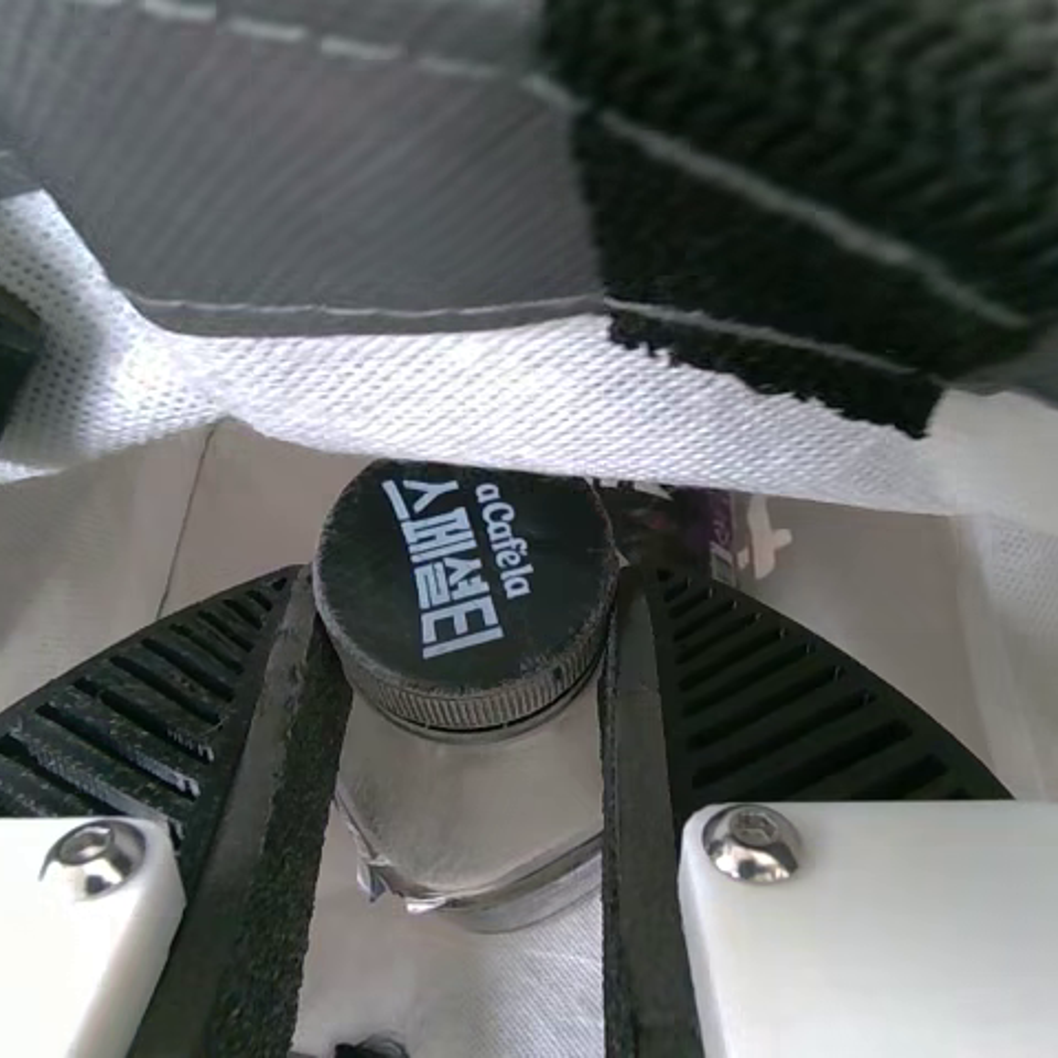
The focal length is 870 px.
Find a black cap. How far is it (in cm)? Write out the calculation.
Location: (461, 583)
Endpoints: (314, 583), (608, 615)
Size in pixels = sqrt((608 - 314)^2 + (615 - 583)^2) = 296 px
Real size ≈ 3.6 cm
Distance = focal length * real size / size in pixels = 870 * 3.6 / 296 = 10.6 cm
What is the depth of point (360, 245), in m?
0.064
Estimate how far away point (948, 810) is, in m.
0.067
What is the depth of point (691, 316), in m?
0.065
